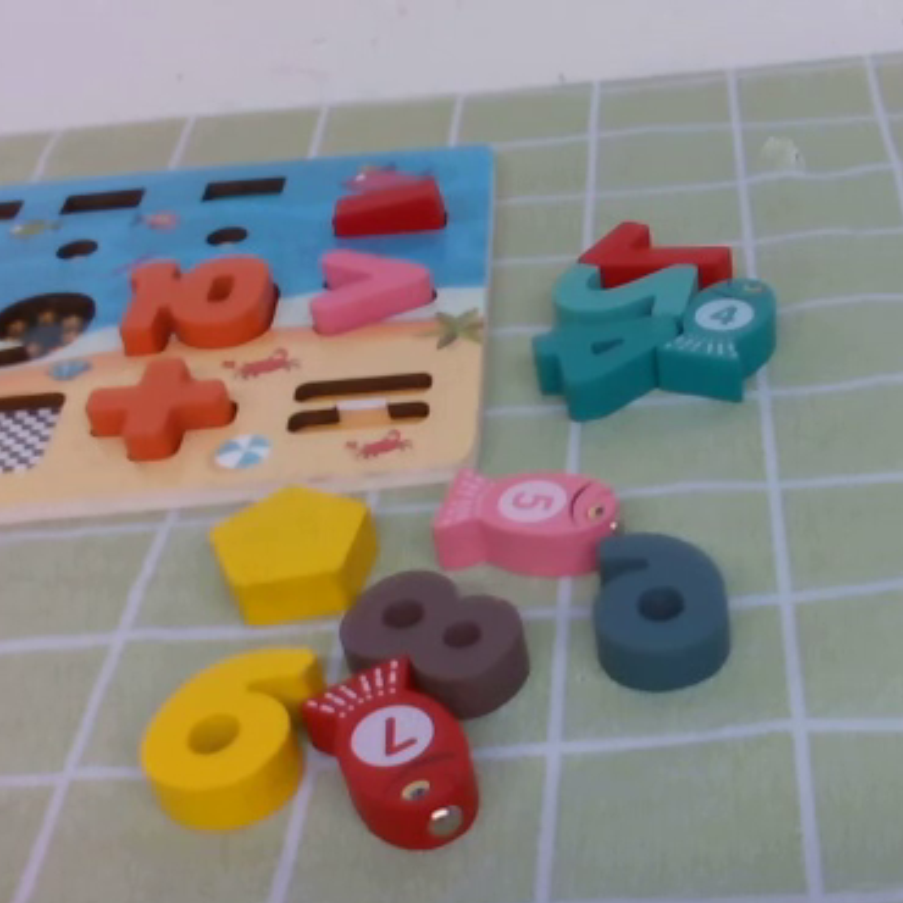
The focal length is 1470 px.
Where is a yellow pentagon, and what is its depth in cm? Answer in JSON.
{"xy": [291, 550], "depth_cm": 31.6}
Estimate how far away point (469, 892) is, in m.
0.26
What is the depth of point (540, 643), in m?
0.31
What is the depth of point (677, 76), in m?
0.49
